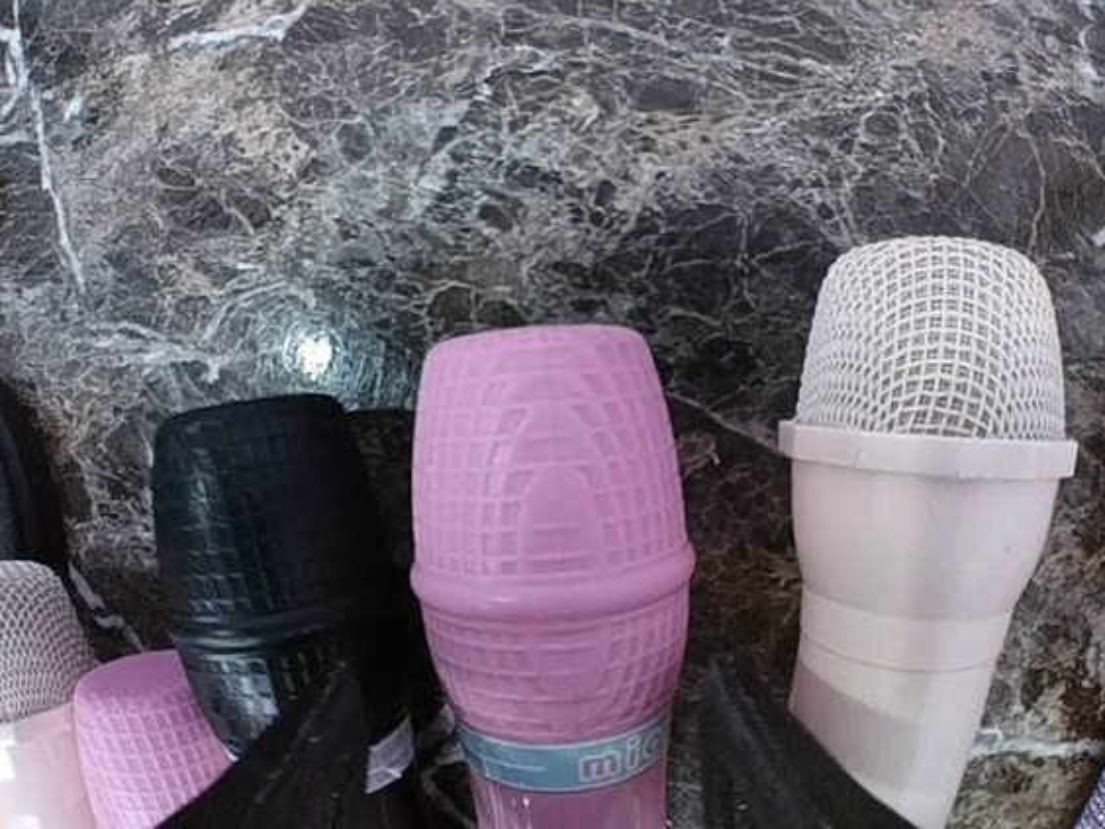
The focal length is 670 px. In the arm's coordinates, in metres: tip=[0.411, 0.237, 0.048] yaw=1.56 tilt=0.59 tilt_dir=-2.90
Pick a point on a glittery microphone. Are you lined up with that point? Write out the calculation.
Glittery microphone: at (6, 653)
Going straight down, the gripper lands at: (533, 700)
Gap right in the picture ≈ -0.107 m
Gap up in the picture ≈ -0.007 m, ignoring height (the point only appears above the landing spot because of the viewpoint)
Picture right, in the arm's axes = (cos(yaw), sin(yaw)) = (cos(1.56), sin(1.56)) = (0.011, 1.000)
Picture up, in the arm's axes = (-sin(yaw), cos(yaw)) = (-1.000, 0.011)
Move = gap right × picture right + gap up × picture up = -0.107 × (0.011, 1.000) + (-0.007) × (-1.000, 0.011) = (0.006, -0.107) m
Goal = tip + move = (0.411, 0.237) + (0.006, -0.107) = (0.417, 0.130) m
Distance to move = √(0.006² + (-0.107)²) = 0.107 m
Lined up (within 0.02 m)? 0.107 ≥ 0.02, so no
